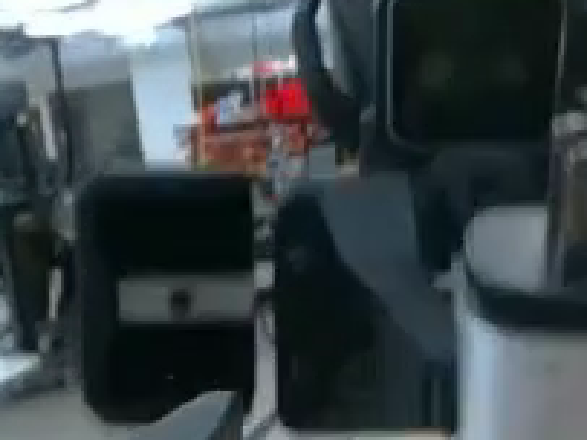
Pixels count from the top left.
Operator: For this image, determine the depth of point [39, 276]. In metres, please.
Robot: 4.26 m
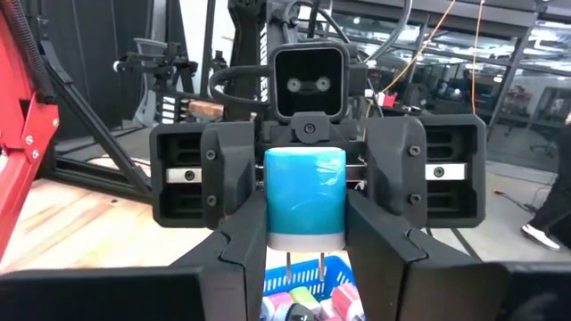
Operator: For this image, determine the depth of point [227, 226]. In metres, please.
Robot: 0.08 m
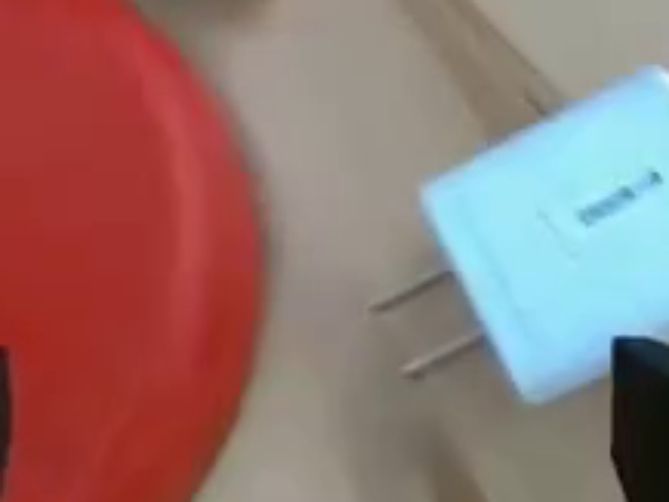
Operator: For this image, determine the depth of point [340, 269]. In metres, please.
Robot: 0.20 m
